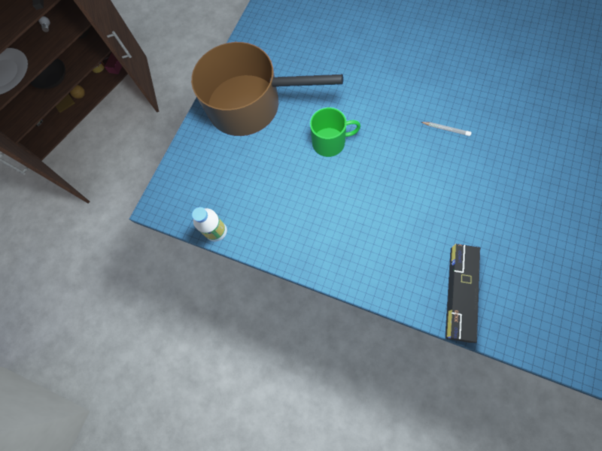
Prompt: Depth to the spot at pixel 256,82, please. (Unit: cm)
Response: 100.6

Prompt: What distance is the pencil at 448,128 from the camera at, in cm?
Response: 90.8

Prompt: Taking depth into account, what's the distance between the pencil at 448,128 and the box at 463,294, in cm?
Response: 41.2

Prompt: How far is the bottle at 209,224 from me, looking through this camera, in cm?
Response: 78.8

